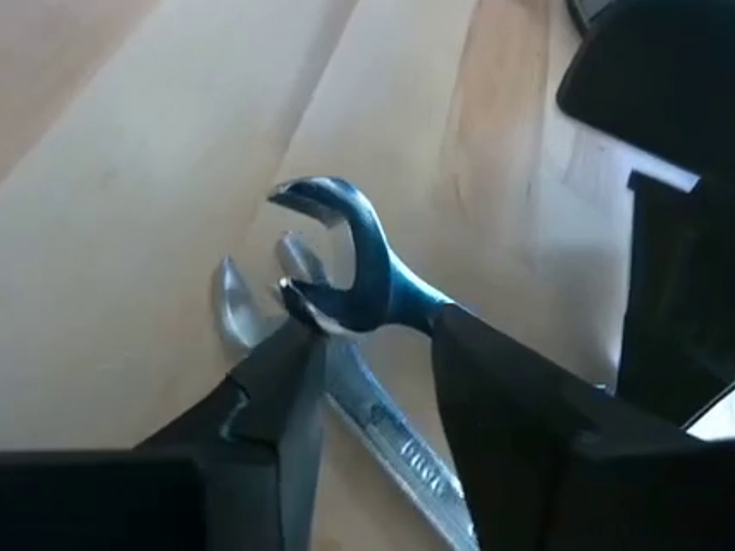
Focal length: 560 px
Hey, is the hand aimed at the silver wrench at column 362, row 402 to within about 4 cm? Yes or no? Yes.
